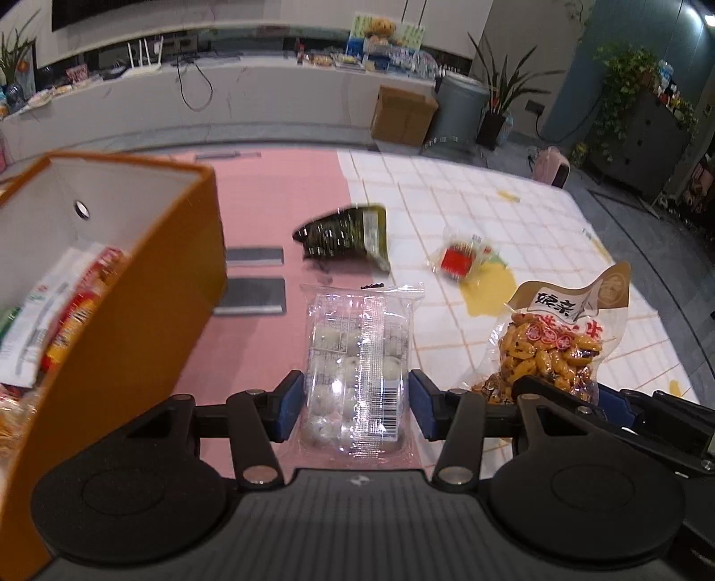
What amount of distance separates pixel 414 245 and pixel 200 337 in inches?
9.44

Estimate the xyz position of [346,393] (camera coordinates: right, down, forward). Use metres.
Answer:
(-0.006, 0.043, 0.147)

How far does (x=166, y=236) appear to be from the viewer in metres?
0.163

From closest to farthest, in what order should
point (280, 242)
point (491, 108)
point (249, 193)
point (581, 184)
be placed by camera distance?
point (280, 242)
point (249, 193)
point (491, 108)
point (581, 184)

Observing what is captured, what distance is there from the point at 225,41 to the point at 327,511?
6.371 ft

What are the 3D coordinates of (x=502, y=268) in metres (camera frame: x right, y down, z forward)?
(0.172, -0.035, 0.371)

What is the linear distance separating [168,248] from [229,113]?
152.4cm

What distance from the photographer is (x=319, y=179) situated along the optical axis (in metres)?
0.411

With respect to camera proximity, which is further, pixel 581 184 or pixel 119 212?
pixel 581 184

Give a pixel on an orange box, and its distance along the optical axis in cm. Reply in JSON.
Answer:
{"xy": [115, 287], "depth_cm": 12.7}

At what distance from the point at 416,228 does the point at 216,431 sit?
0.337 m

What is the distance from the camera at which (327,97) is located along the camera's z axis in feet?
4.551

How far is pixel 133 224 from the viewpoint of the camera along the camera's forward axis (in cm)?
24.5

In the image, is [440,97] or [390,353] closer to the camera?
[390,353]

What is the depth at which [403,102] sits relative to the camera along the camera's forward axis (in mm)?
1341

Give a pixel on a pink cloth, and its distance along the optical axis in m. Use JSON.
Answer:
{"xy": [277, 192], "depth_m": 0.379}

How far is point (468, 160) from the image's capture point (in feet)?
4.971

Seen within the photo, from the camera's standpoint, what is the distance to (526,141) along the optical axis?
201.4 cm

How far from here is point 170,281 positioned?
0.178m

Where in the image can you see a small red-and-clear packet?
[460,259]

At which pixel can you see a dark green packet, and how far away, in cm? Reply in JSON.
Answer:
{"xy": [344, 235], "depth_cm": 31.5}
